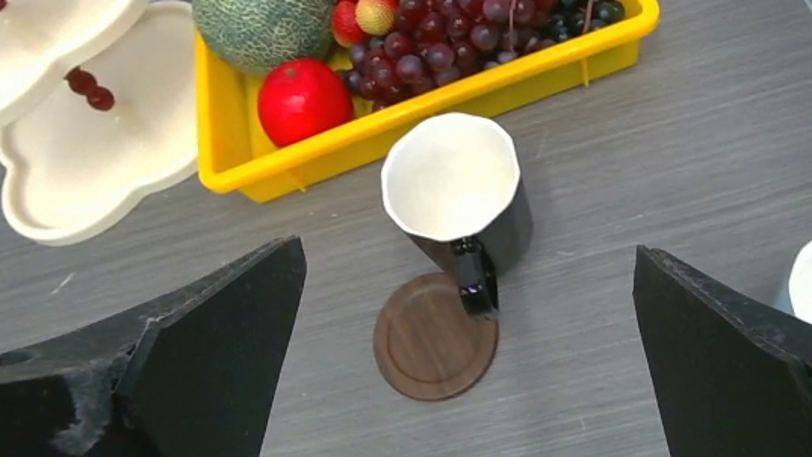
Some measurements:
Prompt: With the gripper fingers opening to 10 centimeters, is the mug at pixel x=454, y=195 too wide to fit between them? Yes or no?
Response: no

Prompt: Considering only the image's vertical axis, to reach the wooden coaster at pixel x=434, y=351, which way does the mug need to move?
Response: down

